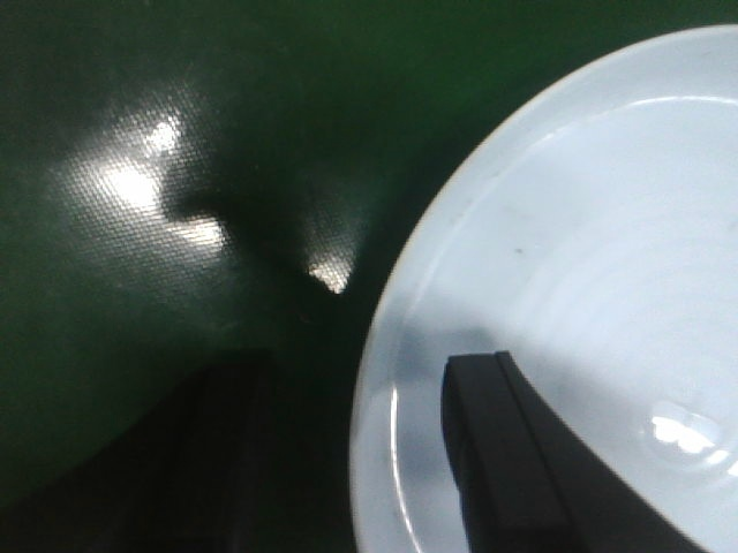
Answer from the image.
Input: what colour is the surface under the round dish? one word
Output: Green
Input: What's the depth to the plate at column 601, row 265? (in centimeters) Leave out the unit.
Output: 15.2
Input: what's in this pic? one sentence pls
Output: A close-up of a round, glossy white dish on a shiny dark green surface, with dark gripper fingers at the bottom edge.
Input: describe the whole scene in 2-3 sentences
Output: A smooth white round dish fills the right side of the view and is cut off by the frame. It's on a dark green, textured surface with bright glare spots at the left. Dark gripper fingers reach up from the bottom, one of them over the dish.
